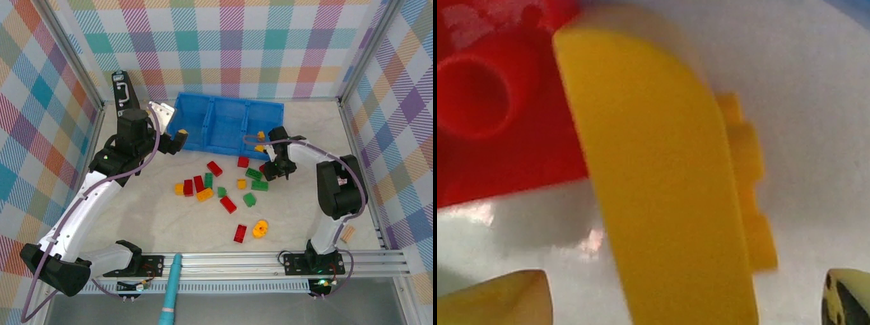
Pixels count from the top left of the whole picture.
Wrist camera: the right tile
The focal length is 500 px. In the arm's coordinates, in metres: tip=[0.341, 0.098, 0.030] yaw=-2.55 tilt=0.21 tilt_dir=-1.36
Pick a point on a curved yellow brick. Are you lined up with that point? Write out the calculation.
Curved yellow brick: pixel (660, 208)
Where the gripper would land: (686, 296)
Error right in the picture ≈ -0.004 m
Error up in the picture ≈ 0.027 m
Picture right, in the arm's axes = (cos(yaw), sin(yaw)) = (cos(-2.55), sin(-2.55)) = (-0.830, -0.558)
Picture up, in the arm's axes = (-sin(yaw), cos(yaw)) = (0.558, -0.830)
Move = error right × picture right + error up × picture up = -0.004 × (-0.830, -0.558) + 0.027 × (0.558, -0.830) = (0.018, -0.020) m
Target = tip + move = (0.341, 0.098) + (0.018, -0.020) = (0.359, 0.078) m
Length of the move = √(0.018² + (-0.020)²) = 0.027 m
Lined up (within 0.02 m)? 0.027 ≥ 0.02, so no
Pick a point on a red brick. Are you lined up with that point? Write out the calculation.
Red brick: pixel (469, 99)
Where the gripper would land: (686, 296)
Error right in the picture ≈ -0.034 m
Error up in the picture ≈ 0.039 m
Picture right, in the arm's axes = (cos(yaw), sin(yaw)) = (cos(-2.55), sin(-2.55)) = (-0.830, -0.558)
Picture up, in the arm's axes = (-sin(yaw), cos(yaw)) = (0.558, -0.830)
Move = error right × picture right + error up × picture up = -0.034 × (-0.830, -0.558) + 0.039 × (0.558, -0.830) = (0.050, -0.013) m
Target = tip + move = (0.341, 0.098) + (0.050, -0.013) = (0.391, 0.085) m
Length of the move = √(0.050² + (-0.013)²) = 0.052 m
Lined up (within 0.02 m)? 0.052 ≥ 0.02, so no
